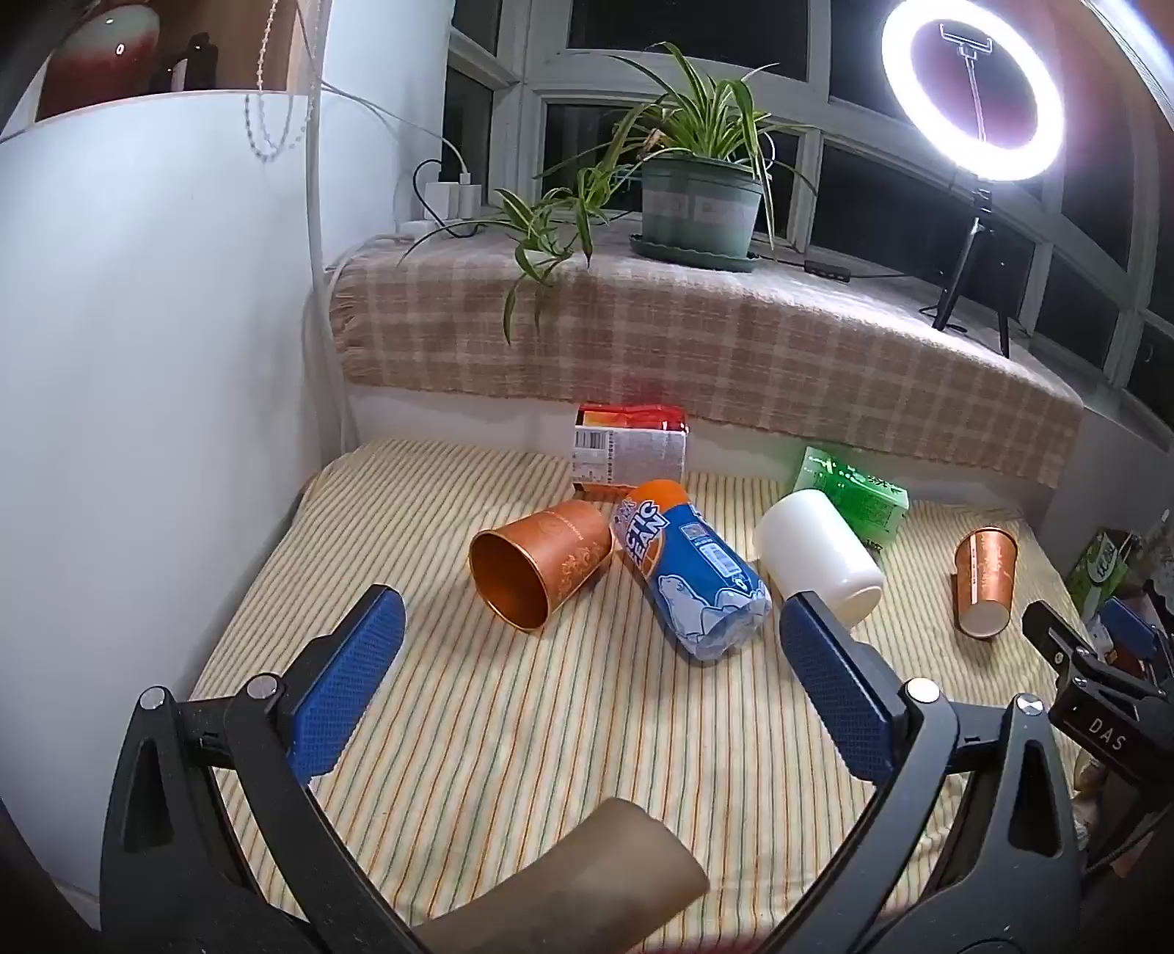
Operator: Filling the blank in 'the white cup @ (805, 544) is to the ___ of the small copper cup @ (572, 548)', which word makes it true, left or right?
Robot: right
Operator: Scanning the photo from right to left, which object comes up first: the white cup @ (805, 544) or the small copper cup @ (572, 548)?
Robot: the white cup
